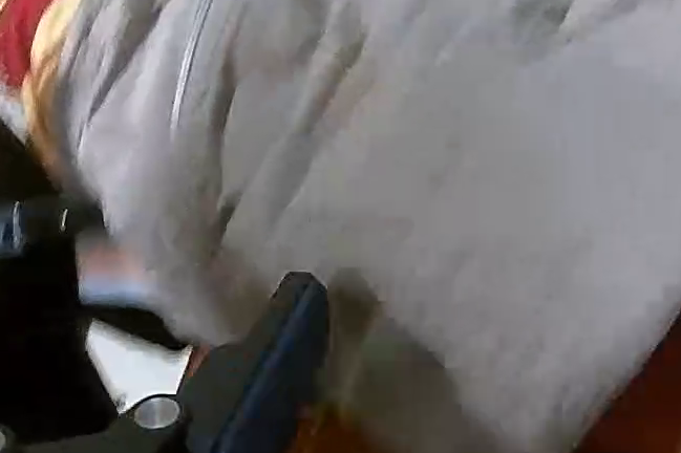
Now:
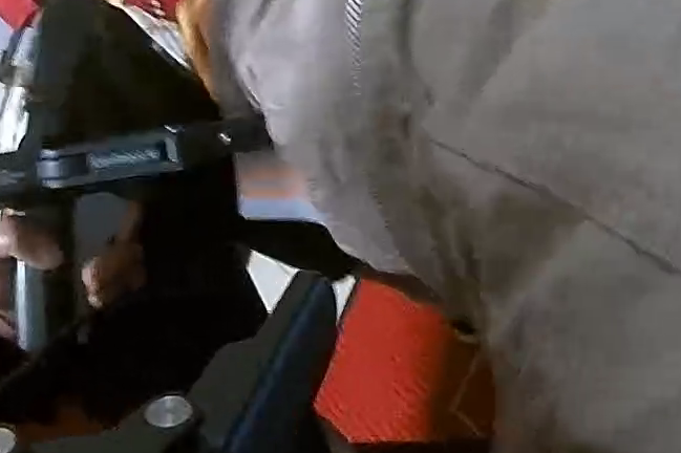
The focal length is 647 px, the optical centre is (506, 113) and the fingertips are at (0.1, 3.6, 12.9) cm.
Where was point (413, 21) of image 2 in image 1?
[226, 129]
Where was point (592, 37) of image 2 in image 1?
[381, 152]
